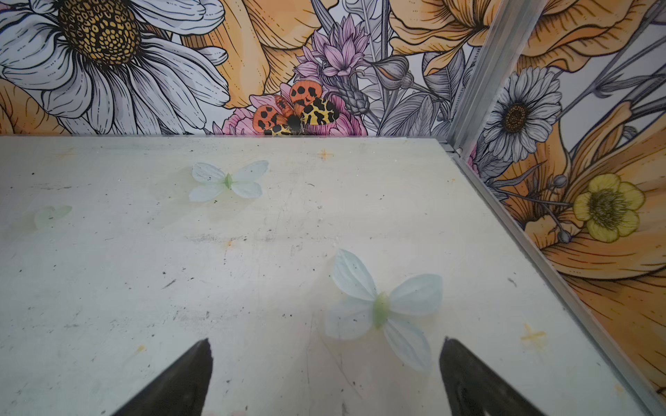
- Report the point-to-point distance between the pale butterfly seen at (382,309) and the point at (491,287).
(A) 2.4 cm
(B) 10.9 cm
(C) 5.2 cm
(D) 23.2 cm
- (B) 10.9 cm
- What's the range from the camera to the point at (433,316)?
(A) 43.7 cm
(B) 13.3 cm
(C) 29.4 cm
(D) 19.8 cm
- (D) 19.8 cm
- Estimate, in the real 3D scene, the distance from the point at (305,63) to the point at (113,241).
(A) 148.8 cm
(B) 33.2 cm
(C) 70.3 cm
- (B) 33.2 cm
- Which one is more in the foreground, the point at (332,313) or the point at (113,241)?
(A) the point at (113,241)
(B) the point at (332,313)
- (B) the point at (332,313)
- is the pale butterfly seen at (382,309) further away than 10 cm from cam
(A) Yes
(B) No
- (A) Yes
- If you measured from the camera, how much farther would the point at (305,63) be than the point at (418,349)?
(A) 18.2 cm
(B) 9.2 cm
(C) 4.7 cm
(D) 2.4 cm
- (A) 18.2 cm
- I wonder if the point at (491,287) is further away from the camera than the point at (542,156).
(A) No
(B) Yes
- (A) No
